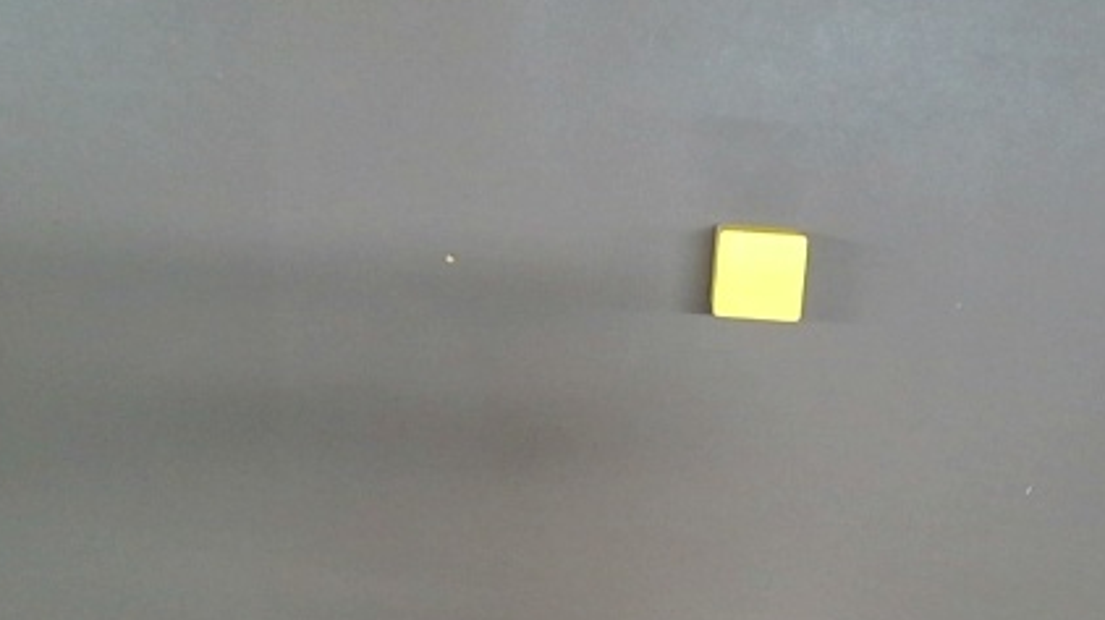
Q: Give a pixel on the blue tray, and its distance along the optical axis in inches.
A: I don't see the blue tray anywhere in the frame.
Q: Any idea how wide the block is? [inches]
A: About 2 in across.
